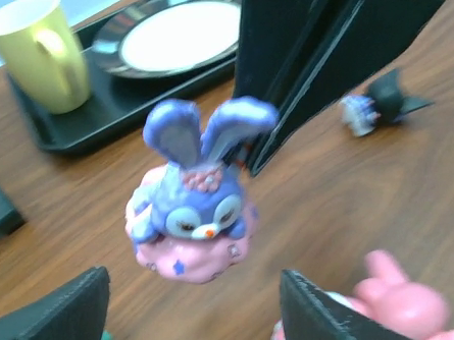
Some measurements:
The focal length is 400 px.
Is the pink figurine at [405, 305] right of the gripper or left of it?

Right

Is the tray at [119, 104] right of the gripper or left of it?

Left

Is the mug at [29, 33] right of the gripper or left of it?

Left

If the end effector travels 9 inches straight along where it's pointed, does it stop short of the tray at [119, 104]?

Yes

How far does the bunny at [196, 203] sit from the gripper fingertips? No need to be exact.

About 3 centimeters

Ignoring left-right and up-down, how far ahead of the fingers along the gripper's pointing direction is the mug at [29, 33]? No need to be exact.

About 29 centimeters

